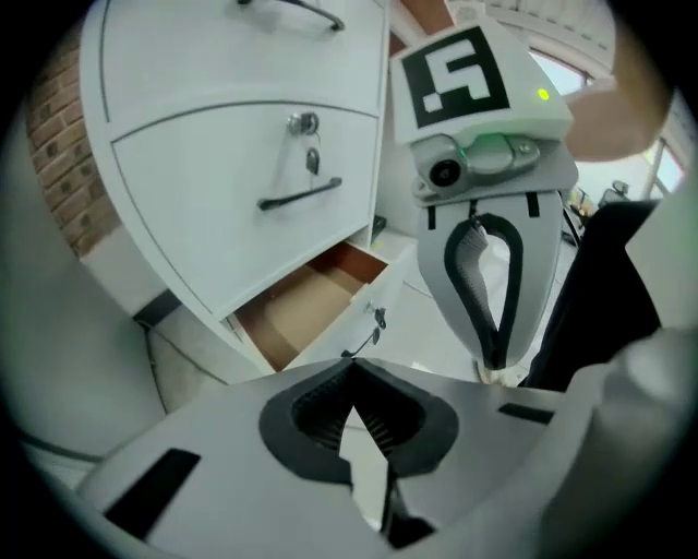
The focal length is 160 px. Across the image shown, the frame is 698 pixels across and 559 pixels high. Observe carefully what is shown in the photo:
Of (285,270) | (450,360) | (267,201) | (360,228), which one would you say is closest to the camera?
(267,201)

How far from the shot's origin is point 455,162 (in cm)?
6.5

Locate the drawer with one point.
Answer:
(305, 311)

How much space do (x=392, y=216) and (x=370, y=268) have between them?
0.557 metres

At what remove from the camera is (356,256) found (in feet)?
1.196

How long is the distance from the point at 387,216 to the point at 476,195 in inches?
31.60

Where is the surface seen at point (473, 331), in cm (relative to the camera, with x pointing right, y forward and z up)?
(7.3, 8.2, -3.1)

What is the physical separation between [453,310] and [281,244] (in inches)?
7.06

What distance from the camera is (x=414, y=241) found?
73.4 centimetres

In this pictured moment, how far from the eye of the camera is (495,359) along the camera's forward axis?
7.1 cm

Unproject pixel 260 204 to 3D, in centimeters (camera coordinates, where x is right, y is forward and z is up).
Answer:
(-8.4, 13.5, 6.9)

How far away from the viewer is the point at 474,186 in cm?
7.1

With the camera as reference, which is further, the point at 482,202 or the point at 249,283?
the point at 249,283

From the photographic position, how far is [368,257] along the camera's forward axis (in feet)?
1.148

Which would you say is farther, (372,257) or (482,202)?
(372,257)

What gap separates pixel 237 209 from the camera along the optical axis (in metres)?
0.120

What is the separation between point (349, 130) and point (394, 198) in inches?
25.22

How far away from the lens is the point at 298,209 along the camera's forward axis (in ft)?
0.574
